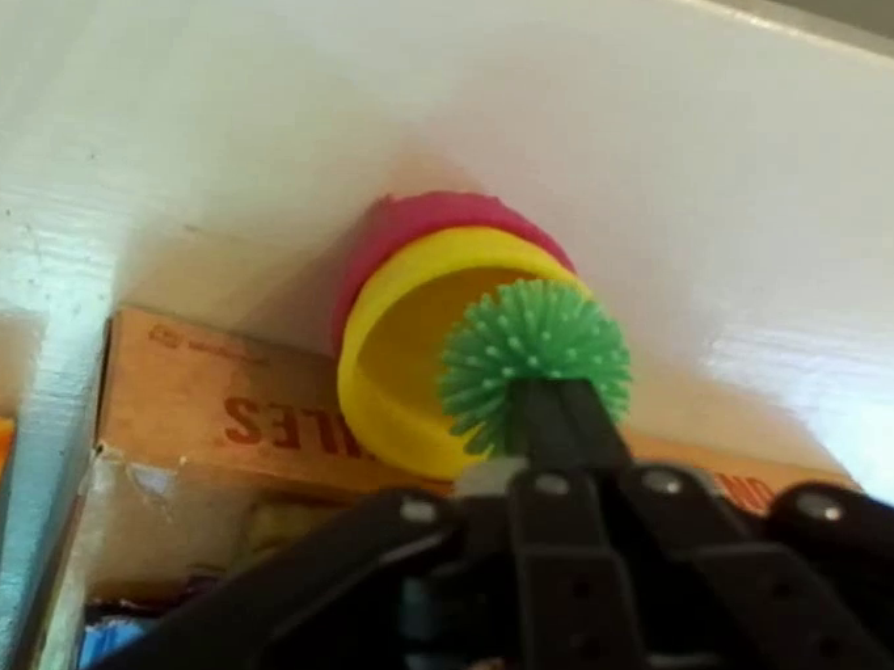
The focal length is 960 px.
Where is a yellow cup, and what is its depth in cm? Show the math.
Location: (458, 262)
Endpoints: (367, 448), (510, 234)
Size in the image = sqrt((510 - 367)**2 + (448 - 234)**2) = 257 px
Actual size ~ 5.7 cm
Distance = focal length * actual size / size in the image = 960 * 5.7 / 257 = 21.3 cm
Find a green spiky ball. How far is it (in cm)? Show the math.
Location: (539, 332)
Endpoints: (438, 391), (620, 333)
Size in the image = sqrt((620 - 438)**2 + (391 - 333)**2) = 191 px
Actual size ~ 3.5 cm
Distance = focal length * actual size / size in the image = 960 * 3.5 / 191 = 17.6 cm
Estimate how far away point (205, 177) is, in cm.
22.9
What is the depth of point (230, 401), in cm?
22.7
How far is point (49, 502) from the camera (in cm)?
26.2
